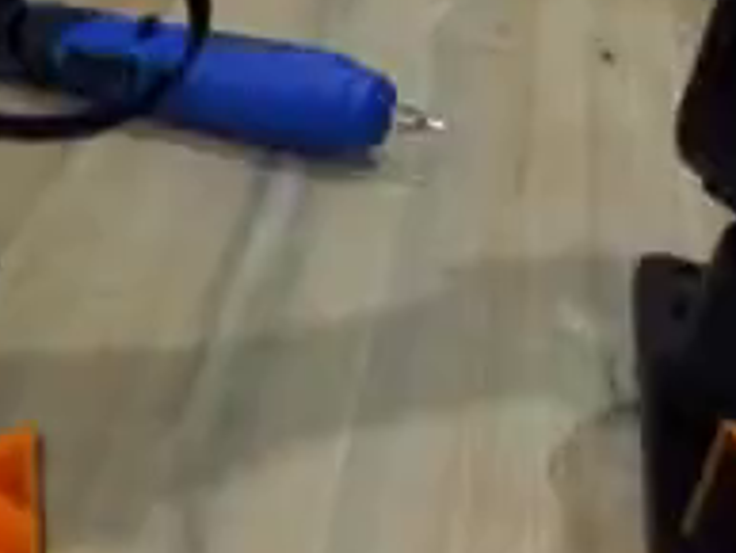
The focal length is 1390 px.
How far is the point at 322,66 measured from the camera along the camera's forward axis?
0.629 m

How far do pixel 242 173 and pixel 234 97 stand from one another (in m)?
0.034

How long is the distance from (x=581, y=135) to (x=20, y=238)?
1.018ft

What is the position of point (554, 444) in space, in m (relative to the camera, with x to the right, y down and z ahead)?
(0.062, 0.058, 0.501)

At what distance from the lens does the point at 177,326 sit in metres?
0.510

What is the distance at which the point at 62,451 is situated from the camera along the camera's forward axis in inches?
17.10

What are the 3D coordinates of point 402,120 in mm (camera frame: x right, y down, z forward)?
(14, -75, 708)

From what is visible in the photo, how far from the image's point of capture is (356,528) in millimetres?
436

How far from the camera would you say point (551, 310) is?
0.579m

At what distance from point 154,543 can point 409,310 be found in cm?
18.0

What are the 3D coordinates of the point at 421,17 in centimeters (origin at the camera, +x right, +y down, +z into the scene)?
(2.6, -14.6, 83.8)

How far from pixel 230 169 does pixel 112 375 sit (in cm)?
17.5

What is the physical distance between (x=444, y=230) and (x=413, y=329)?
0.084 meters

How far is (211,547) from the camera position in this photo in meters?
0.412

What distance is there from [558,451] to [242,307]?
12.6 centimetres

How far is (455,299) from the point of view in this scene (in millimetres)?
572

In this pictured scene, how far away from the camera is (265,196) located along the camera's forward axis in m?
0.613

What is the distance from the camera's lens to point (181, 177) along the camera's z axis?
2.004 ft
